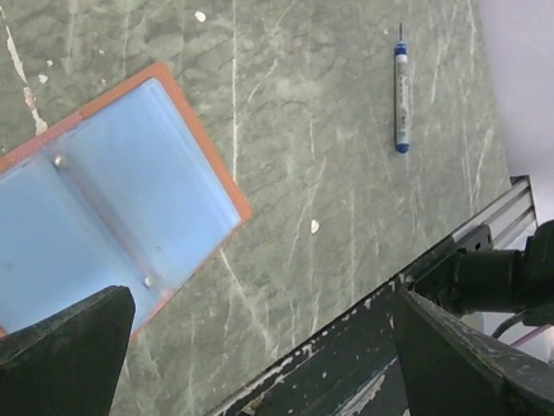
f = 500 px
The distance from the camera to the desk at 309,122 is 37 centimeters.
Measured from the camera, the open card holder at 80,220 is 23 centimeters away.
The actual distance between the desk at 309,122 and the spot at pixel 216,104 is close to 9 centimeters.
